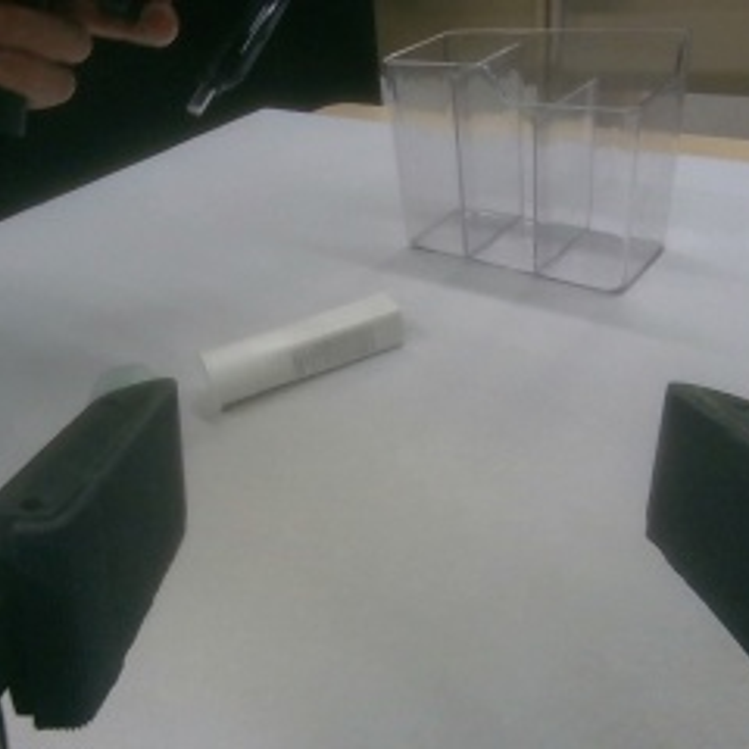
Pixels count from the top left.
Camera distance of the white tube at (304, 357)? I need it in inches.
11.4 in
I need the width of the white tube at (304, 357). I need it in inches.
0.9 in
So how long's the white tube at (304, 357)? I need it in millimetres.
89 mm
